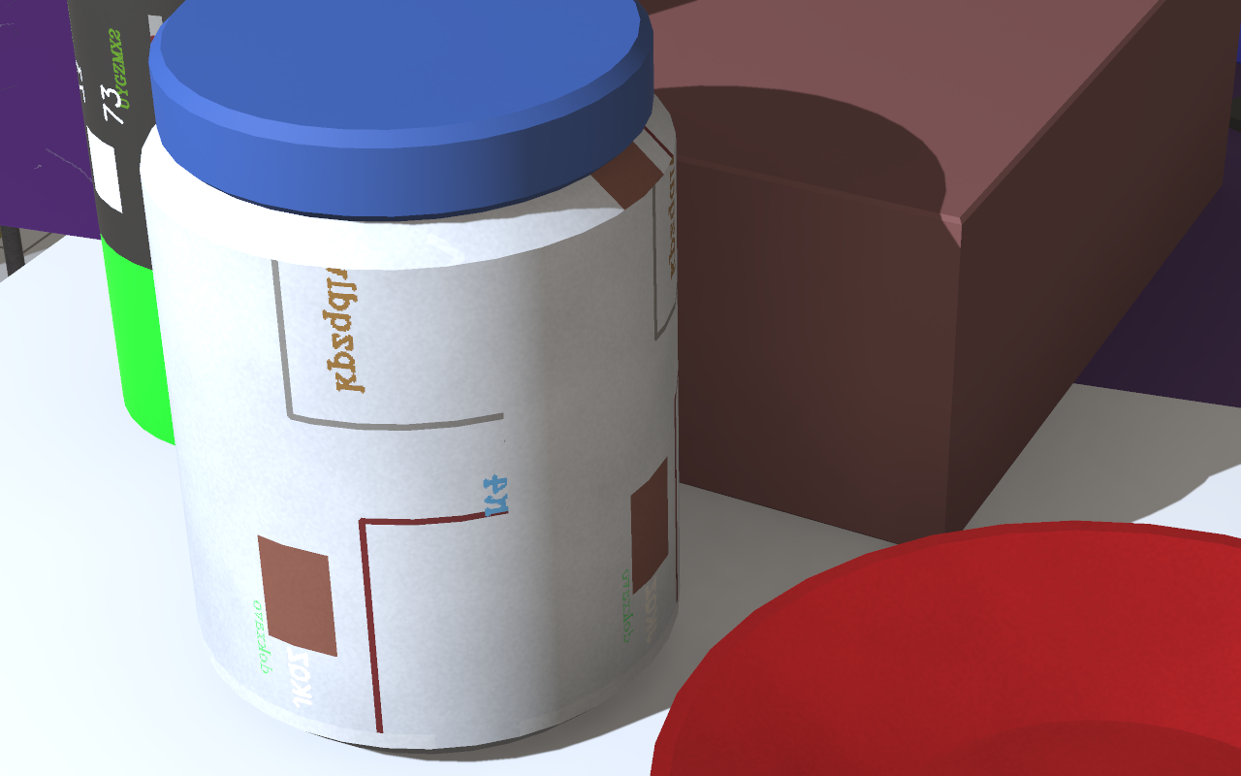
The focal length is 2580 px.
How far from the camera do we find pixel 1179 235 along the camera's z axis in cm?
57.6

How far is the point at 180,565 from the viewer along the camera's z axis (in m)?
0.480

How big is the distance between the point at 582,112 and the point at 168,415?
16.3 cm

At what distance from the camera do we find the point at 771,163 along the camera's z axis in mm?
459

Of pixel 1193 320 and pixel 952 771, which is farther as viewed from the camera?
pixel 1193 320

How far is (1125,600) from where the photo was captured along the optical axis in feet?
1.441

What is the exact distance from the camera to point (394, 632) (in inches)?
16.19

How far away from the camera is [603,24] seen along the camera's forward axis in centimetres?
40.1

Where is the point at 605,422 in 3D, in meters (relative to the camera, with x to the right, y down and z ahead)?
(-0.002, 0.005, 0.406)

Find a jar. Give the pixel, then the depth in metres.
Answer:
(420, 356), 0.385 metres

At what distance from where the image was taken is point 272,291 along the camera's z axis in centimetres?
38.3

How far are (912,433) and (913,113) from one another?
6.0 cm

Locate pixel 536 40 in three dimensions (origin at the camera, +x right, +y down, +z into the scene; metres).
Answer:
(-0.013, -0.054, 0.397)

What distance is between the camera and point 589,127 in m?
0.383

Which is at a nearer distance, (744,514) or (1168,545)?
(1168,545)

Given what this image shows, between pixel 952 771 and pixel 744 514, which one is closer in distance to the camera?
pixel 952 771

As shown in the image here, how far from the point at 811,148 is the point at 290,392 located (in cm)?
12.0

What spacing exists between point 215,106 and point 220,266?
0.024m
